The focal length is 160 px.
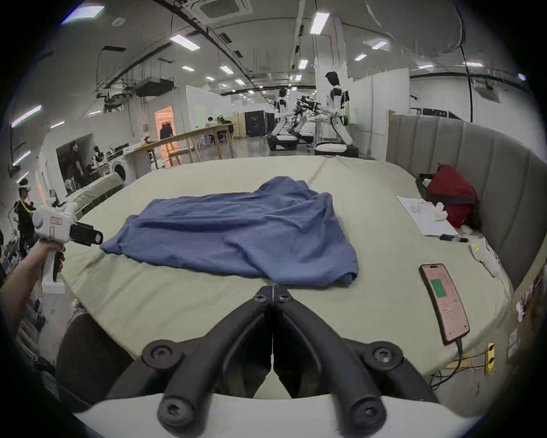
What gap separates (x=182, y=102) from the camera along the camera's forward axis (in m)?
4.998

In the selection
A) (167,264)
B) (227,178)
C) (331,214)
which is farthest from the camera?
(227,178)

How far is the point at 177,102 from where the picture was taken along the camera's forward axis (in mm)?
4983

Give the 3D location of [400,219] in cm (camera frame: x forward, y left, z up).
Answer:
(35.2, -34.7, -0.2)

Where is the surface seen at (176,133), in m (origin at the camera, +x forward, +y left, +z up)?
(5.773, 4.382, 3.892)

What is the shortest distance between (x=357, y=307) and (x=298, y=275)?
0.342 ft

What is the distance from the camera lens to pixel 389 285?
0.213 metres

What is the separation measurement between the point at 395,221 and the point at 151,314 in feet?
1.853

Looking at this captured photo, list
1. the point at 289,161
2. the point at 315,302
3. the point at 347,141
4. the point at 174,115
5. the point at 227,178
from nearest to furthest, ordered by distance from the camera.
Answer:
the point at 315,302
the point at 227,178
the point at 289,161
the point at 347,141
the point at 174,115

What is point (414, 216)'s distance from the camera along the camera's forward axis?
35.5 cm

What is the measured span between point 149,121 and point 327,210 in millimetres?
9039

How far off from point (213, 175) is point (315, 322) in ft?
2.689

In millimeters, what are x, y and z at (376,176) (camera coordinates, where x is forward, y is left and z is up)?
(633, -476, 197)

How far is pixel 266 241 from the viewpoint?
0.286 meters

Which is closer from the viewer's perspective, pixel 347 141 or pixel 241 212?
pixel 241 212

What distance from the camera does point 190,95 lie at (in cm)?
500.6

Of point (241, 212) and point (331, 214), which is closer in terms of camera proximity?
point (331, 214)

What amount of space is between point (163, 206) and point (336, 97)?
8.033ft

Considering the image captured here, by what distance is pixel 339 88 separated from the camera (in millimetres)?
1676

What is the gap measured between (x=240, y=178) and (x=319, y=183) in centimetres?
32.9

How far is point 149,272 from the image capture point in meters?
0.252

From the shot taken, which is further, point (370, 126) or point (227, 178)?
point (370, 126)

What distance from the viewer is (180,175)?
34.64 inches
